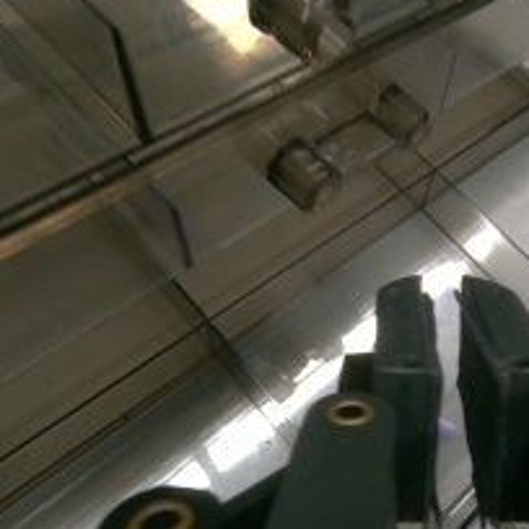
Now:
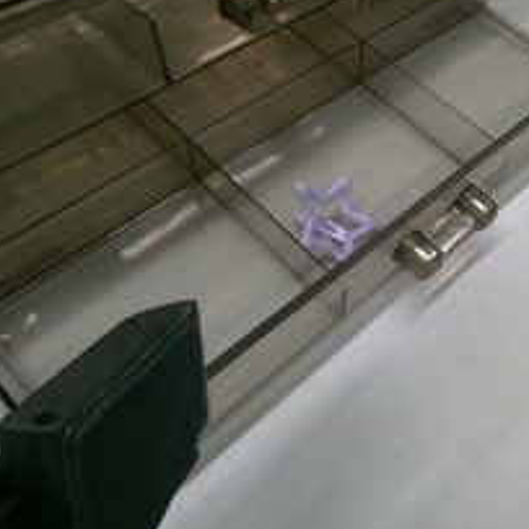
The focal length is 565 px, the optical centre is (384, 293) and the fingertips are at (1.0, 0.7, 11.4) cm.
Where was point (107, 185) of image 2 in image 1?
[101, 394]
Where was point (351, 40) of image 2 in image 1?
[423, 168]
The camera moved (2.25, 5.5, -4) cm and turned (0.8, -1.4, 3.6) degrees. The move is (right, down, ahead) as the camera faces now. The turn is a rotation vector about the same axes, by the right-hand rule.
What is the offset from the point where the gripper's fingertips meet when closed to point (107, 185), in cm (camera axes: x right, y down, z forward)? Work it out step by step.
Same point in image 1: (101, 394)
Lens distortion: small
Without the rotation = (101, 394) rotated by (-0.8, 1.4, -3.6) degrees = (124, 418)
Disparity in y = 418 − 185 = 233 px
Pixels from centre = 418 − 293 = 125 px
Depth = (focal length × move down − pixels from centre × move ahead) / disparity = (565 × 5.5 − 125 × (-4)) / 233 = (3107.5 − (-500)) / 233 = 3607.5 / 233 = 15.5 cm
Right of the camera = (x − centre x) × depth / focal length = (107 − 384) × 15.5 / 565 = -7.6 cm
Down from the camera = (y − centre y) × depth / focal length = (185 − 293) × 15.5 / 565 = -3.0 cm
From the fingertips = (right, down, depth) − fingertips = (-7.6, -3.0, 15.5) − (1.0, 0.7, 11.4) = (-8.6, -3.7, 4.1) cm
If I closed now, would that point be between the fingertips? no
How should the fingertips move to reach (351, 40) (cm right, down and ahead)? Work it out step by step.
Same point in image 1: (423, 168)
Lens distortion: small
Without the rotation = (423, 168) rotated by (-0.8, 1.4, -3.6) degrees = (429, 173)
Disparity in y = 173 − 40 = 133 px
Pixels from centre = 173 − 293 = -120 px
Depth = (focal length × move down − pixels from centre × move ahead) / disparity = (565 × 5.5 − (-120) × (-4)) / 133 = (3107.5 − 480) / 133 = 2627.5 / 133 = 19.8 cm
Right of the camera = (x − centre x) × depth / focal length = (351 − 384) × 19.8 / 565 = -1.2 cm
Down from the camera = (y − centre y) × depth / focal length = (40 − 293) × 19.8 / 565 = -8.9 cm
From the fingertips = (right, down, depth) − fingertips = (-1.2, -8.9, 19.8) − (1.0, 0.7, 11.4) = (-2.2, -9.6, 8.4) cm
If I closed now, would that point be between the fingertips? no
